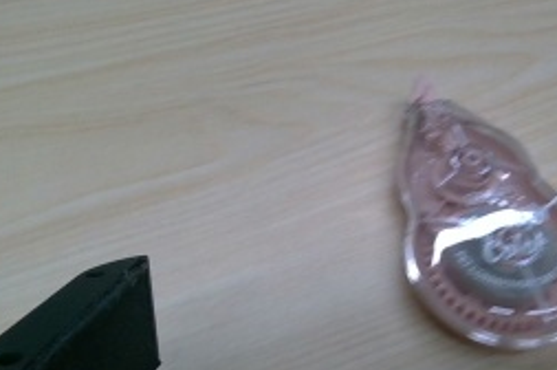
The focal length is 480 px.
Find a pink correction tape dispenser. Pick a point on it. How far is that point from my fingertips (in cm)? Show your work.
Where the fingertips would meet: at (371, 280), depth: about 11.2 cm
Pink correction tape dispenser: at (500, 252), depth: about 12.5 cm
Forward = object depth - fingertip depth = 12.5 - 11.2 = 1.3 cm
Right of the fingertips: about 3.5 cm
Down from the fingertips: about -0.7 cm
Distance = sqrt(forward^2 + right^2 + down^2) = sqrt(1.3^2 + 3.5^2 + (-0.7)^2) = 3.8 cm
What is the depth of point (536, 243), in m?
0.125
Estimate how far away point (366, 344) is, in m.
0.129
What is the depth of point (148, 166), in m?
0.156
